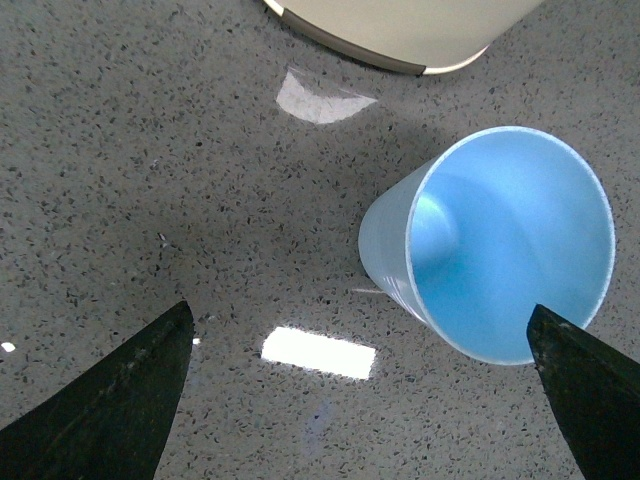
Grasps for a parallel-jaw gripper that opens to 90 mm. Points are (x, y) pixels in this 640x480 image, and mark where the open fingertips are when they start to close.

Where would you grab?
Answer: [[407, 155], [408, 332]]

